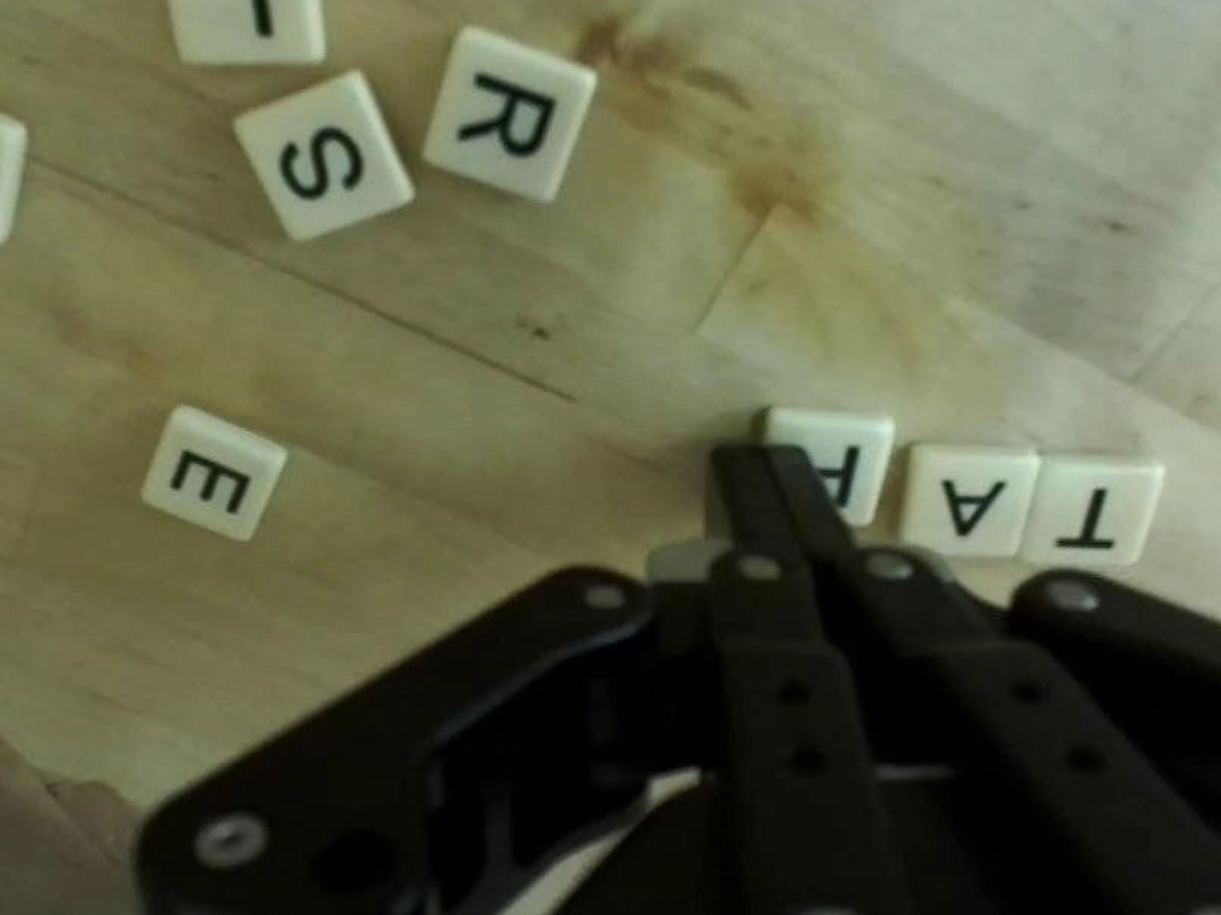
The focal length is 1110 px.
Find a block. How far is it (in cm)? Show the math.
Location: (515, 96)
Opposite edges: (440, 91), (577, 139)
Size in pixels = √((577 - 440)² + (139 - 91)²) = 145 px
Actual size ≈ 1.9 cm
Depth = focal length · actual size / size in pixels = 1110 · 1.9 / 145 = 14.5 cm
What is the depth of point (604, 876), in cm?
8.5
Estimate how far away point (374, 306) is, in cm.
16.4
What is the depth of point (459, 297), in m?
0.163
